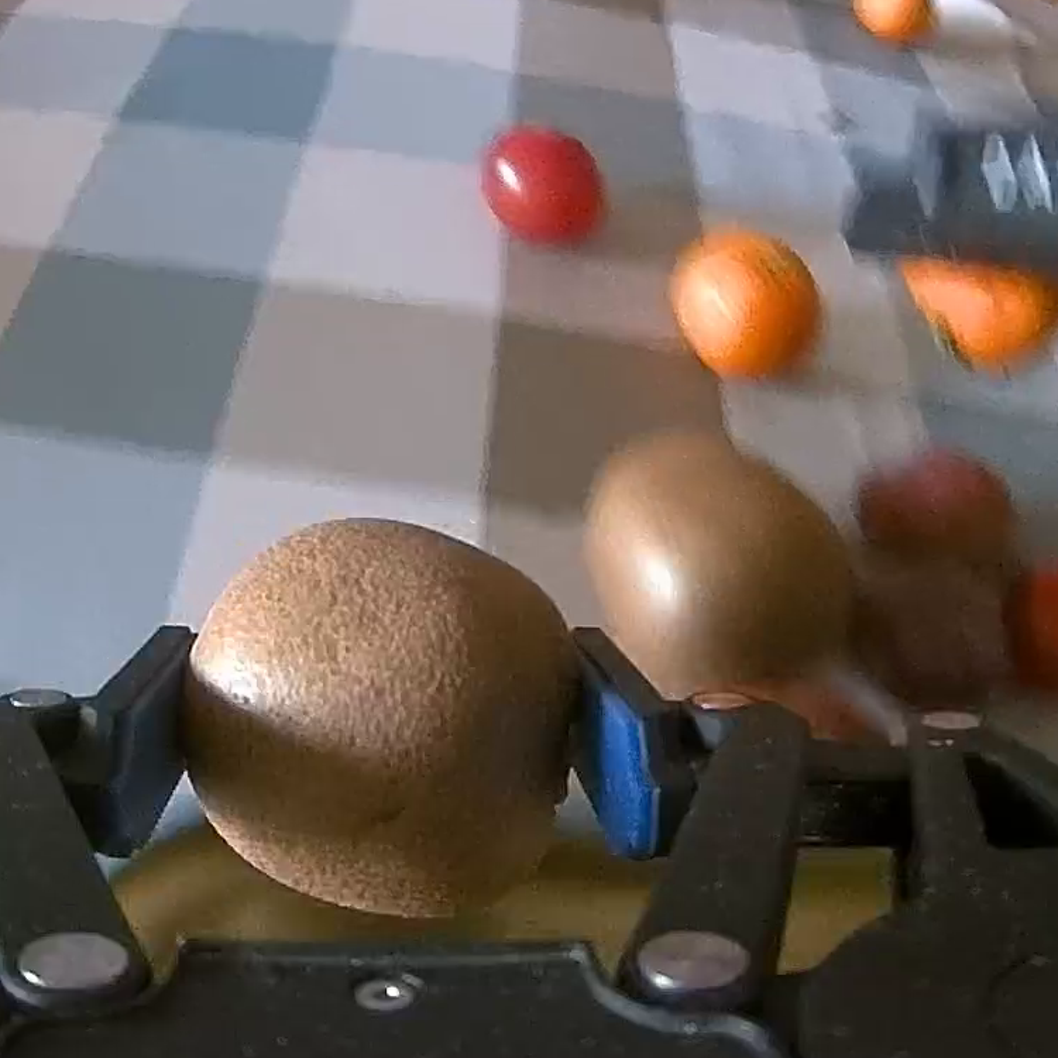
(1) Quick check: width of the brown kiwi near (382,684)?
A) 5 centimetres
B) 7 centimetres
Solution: A) 5 centimetres
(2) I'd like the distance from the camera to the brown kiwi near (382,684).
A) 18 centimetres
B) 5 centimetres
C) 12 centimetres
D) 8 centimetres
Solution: C) 12 centimetres
